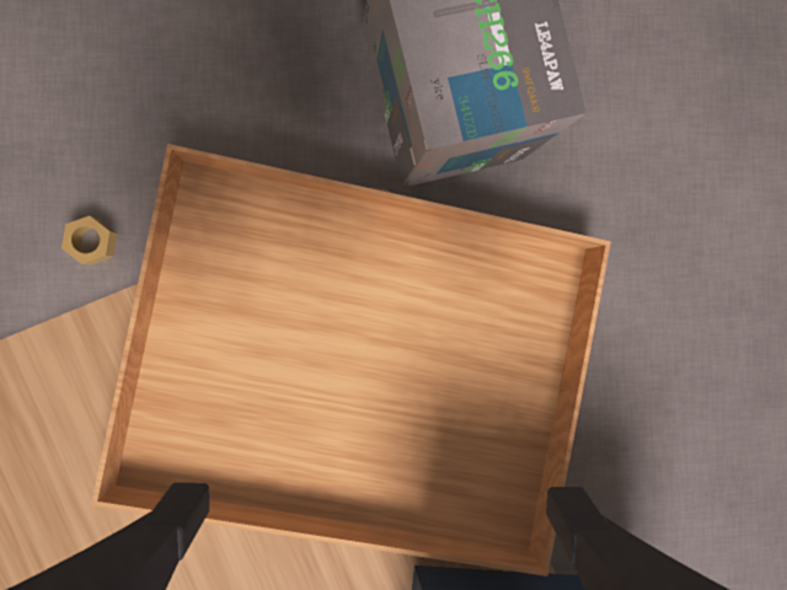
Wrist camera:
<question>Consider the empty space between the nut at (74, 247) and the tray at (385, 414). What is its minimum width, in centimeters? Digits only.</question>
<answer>1.8</answer>
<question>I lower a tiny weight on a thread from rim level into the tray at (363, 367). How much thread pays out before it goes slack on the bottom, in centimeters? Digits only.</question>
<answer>1.8</answer>
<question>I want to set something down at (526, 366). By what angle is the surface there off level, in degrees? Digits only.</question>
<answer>0</answer>
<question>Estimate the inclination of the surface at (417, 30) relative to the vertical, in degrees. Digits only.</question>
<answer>90</answer>
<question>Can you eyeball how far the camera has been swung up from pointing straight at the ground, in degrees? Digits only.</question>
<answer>6</answer>
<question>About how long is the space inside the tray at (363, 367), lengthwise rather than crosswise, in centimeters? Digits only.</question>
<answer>16.8</answer>
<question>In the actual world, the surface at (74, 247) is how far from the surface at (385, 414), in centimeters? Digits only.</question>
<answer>13.6</answer>
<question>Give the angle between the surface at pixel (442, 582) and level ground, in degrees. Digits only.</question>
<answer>90</answer>
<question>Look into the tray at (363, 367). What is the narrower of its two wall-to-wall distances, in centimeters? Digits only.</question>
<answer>12.9</answer>
